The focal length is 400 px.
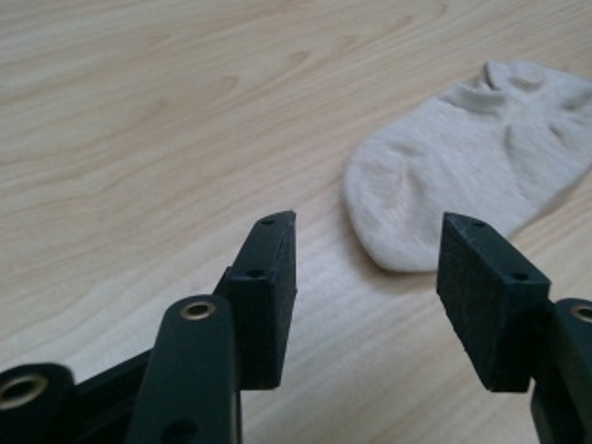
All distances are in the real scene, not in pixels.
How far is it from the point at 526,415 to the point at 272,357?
108mm

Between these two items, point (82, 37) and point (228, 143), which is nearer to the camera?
point (228, 143)

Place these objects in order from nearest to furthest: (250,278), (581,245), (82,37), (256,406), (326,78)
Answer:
(250,278) < (256,406) < (581,245) < (326,78) < (82,37)

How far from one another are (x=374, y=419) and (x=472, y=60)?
0.725 feet

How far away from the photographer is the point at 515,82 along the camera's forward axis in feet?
0.710

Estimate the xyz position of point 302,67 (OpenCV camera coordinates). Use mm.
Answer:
(4, -94, 246)

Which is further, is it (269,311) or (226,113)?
(226,113)

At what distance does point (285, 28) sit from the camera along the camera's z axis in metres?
0.270

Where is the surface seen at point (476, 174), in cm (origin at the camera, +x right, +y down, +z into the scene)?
(8.9, -2.3, 19.1)

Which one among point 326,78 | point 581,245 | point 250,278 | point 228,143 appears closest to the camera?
point 250,278

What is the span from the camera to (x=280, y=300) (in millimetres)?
81

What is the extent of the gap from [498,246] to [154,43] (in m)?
0.254

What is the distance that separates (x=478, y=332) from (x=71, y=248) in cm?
16.6

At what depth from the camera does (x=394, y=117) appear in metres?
0.219

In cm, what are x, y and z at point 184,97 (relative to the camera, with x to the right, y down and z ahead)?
(-6.2, -7.0, 23.2)

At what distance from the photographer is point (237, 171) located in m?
0.200

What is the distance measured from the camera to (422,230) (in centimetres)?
17.6

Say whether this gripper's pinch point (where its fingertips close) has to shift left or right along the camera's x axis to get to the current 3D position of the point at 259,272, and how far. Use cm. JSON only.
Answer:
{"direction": "left", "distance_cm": 2.6}

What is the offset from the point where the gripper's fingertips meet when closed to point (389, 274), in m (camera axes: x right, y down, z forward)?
(0.020, 0.014, 0.053)

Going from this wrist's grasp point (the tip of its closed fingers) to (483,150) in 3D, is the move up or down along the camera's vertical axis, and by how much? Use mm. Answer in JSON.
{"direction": "up", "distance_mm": 44}

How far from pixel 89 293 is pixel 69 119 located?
0.108 meters

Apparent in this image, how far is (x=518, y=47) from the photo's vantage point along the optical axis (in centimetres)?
25.4

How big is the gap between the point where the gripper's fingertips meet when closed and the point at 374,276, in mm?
57

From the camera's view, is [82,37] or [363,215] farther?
[82,37]

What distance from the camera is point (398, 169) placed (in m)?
0.185

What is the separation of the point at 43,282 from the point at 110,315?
0.034 metres

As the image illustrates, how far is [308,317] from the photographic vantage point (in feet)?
0.515
